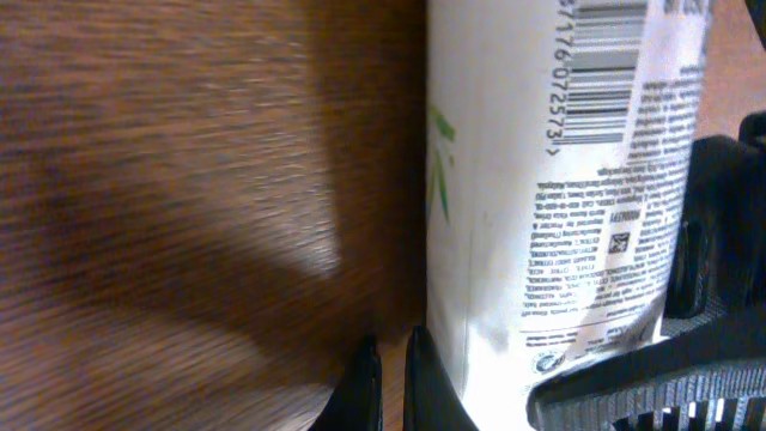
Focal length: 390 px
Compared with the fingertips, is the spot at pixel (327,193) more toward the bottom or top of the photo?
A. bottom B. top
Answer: B
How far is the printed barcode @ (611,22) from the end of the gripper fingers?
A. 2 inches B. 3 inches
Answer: B
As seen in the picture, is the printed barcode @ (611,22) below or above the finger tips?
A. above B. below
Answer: A
